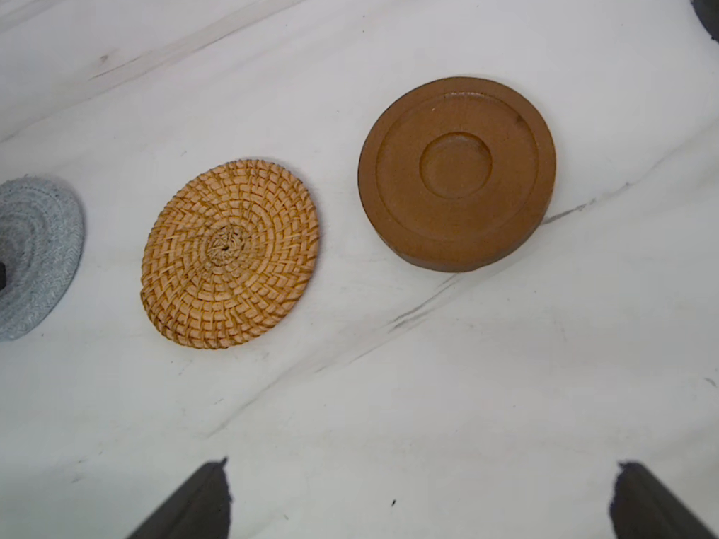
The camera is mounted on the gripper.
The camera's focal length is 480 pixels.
Relative to the woven tan disc at [231, 253], is the camera's pointing error a rightward one?
A: yes
B: no
A: yes
If the brown wooden disc at [457, 155] is dragged toward the woven tan disc at [231, 253], which side of the brown wooden disc at [457, 155] trails, left or right?
A: left
B: right
B: right
Ranked by vertical place in the image, with rank 1 nearest the top edge, which of the brown wooden disc at [457, 155] or the woven tan disc at [231, 253] has the higher-numbered rank?
A: the brown wooden disc
B: the woven tan disc
B: the woven tan disc
